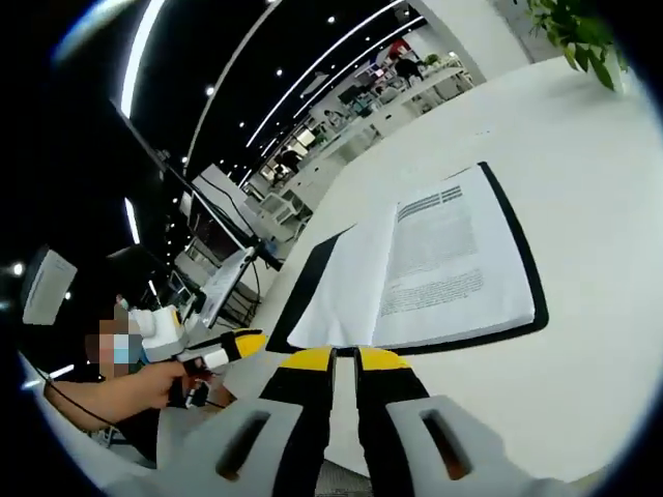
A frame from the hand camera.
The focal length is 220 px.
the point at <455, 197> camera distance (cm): 31
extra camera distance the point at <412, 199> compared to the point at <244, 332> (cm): 10
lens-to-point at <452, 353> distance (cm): 18
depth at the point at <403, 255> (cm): 31
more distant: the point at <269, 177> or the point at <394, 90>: point at <269, 177>
